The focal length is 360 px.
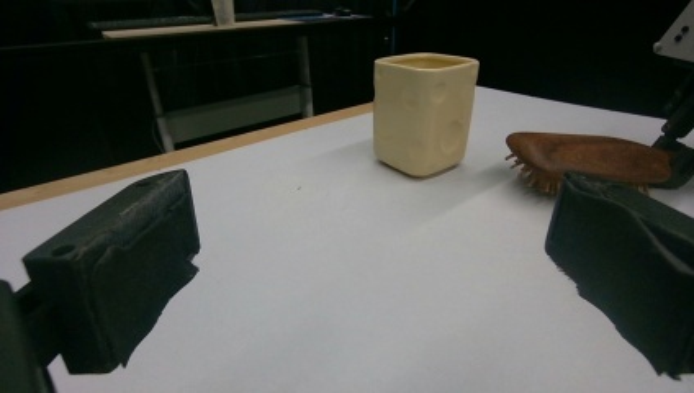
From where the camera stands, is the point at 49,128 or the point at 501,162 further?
the point at 49,128

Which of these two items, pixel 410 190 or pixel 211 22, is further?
pixel 211 22

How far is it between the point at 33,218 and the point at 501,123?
55.9 centimetres

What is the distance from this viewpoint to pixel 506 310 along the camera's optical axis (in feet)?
0.716

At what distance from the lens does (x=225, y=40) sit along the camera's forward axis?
1119mm

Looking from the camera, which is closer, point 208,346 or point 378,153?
point 208,346

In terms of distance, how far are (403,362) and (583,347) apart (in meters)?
0.100

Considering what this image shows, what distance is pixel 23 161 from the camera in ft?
4.668

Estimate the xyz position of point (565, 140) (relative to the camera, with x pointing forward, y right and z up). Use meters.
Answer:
(0.343, 0.212, 0.055)

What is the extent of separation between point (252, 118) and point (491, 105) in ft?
4.875

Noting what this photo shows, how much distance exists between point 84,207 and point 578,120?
62.9 centimetres

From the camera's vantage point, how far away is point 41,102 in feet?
4.382

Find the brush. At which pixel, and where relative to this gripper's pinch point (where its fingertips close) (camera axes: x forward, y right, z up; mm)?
(590, 154), offset (215, 215, 41)

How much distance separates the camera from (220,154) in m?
0.443

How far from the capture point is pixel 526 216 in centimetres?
30.7

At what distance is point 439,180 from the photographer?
14.49 inches

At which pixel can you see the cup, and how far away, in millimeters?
(426, 112), 328 millimeters

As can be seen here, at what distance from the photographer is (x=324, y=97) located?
7.996 ft

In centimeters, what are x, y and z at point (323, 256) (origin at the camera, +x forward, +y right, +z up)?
(26.7, -1.8, -4.5)
